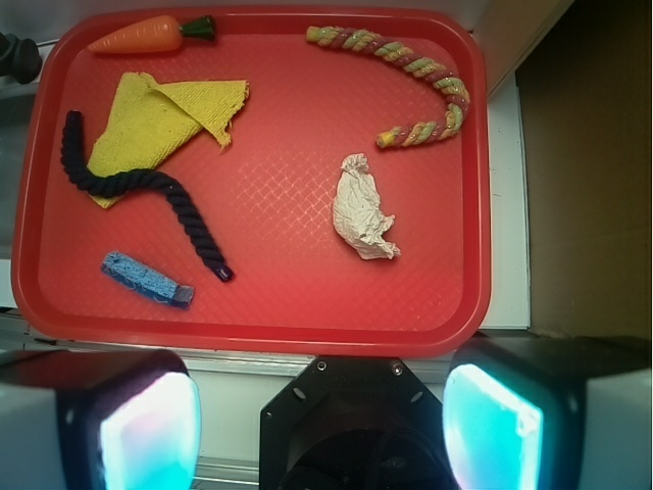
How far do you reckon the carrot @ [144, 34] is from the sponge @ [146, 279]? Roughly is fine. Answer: 218 mm
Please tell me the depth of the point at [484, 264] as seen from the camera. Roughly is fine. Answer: 262 mm
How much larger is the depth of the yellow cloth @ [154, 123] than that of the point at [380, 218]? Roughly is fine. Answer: 39 mm
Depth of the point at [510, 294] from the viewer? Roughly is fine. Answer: 271 mm
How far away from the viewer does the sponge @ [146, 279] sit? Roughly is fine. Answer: 256 mm
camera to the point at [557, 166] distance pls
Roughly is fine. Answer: 242 mm
